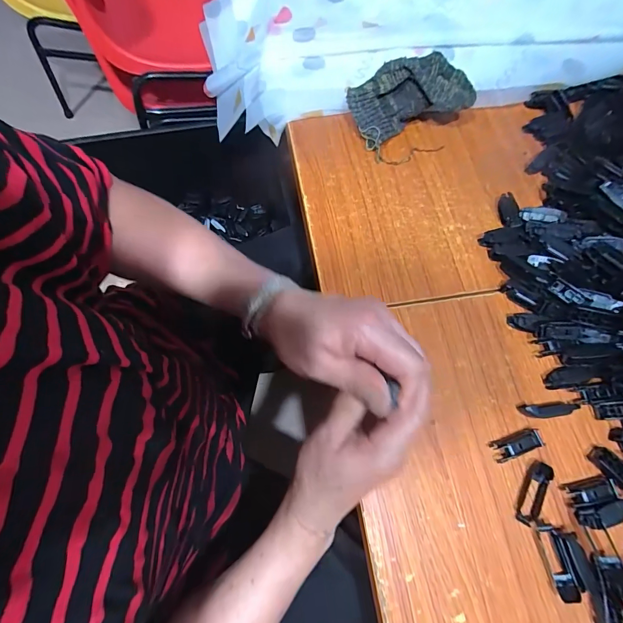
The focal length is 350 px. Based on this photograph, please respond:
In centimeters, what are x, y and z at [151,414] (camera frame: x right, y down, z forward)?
(-11.1, 7.2, 24.5)

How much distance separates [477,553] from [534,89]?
56.3cm

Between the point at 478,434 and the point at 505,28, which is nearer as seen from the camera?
the point at 478,434

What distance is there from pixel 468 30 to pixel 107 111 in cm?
127.7

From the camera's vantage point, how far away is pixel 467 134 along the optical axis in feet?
1.562

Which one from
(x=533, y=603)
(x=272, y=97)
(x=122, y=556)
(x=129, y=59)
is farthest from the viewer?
(x=129, y=59)

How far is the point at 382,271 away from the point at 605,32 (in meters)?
0.459

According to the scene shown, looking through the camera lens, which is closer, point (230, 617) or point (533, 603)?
point (230, 617)

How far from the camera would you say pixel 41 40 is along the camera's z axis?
3.053ft

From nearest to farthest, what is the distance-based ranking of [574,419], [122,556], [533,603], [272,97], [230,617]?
1. [122,556]
2. [230,617]
3. [533,603]
4. [574,419]
5. [272,97]

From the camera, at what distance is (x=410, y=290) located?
0.390m

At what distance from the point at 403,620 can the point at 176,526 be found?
0.204 meters

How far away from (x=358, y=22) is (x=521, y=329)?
1.517 ft

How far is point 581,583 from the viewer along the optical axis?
29.9cm

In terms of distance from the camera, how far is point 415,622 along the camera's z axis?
28.9cm

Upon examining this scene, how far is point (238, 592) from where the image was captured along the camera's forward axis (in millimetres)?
250

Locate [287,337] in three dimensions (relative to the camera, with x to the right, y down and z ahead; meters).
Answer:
(-0.017, 0.018, 0.248)

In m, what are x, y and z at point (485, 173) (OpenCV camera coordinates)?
(0.224, -0.177, 0.451)

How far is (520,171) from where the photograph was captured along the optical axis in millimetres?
454

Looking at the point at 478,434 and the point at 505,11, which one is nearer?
the point at 478,434

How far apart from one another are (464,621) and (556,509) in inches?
5.07

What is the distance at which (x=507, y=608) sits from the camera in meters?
0.297

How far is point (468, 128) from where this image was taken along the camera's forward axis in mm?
480
